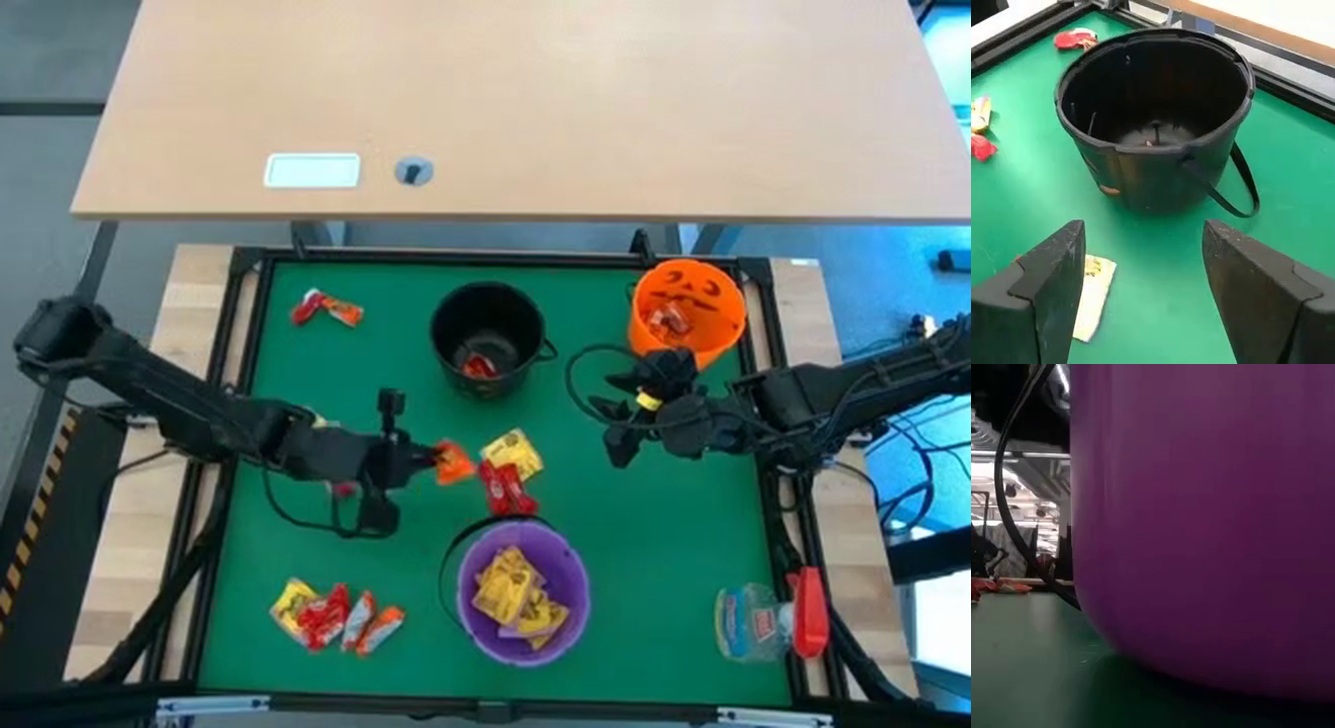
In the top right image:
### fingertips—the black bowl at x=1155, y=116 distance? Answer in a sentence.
Right now, the black bowl at x=1155, y=116 is 327 millimetres from the gripper tips.

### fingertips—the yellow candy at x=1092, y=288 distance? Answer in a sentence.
Right now, the yellow candy at x=1092, y=288 is 229 millimetres from the gripper tips.

